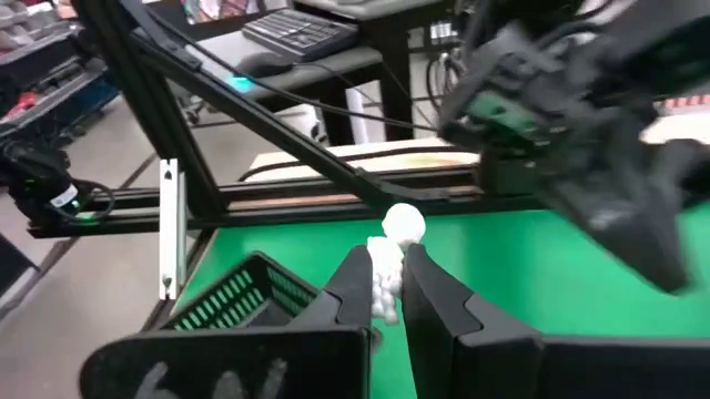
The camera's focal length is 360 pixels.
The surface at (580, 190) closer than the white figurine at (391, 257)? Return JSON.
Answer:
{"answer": false}
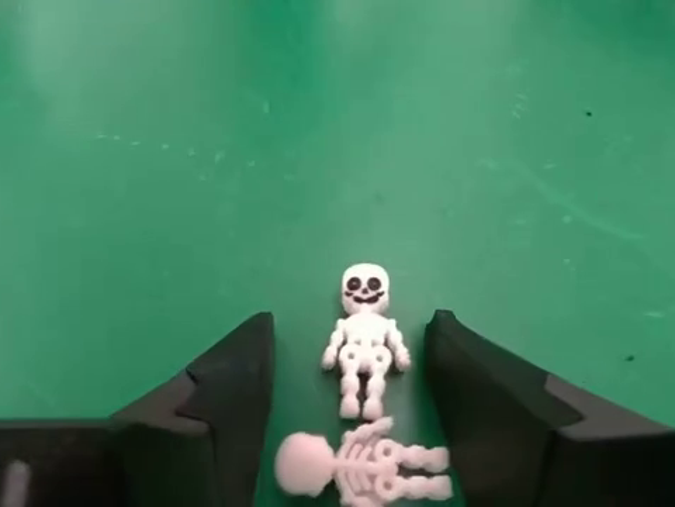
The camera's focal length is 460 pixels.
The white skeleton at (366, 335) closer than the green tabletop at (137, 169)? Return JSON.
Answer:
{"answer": true}
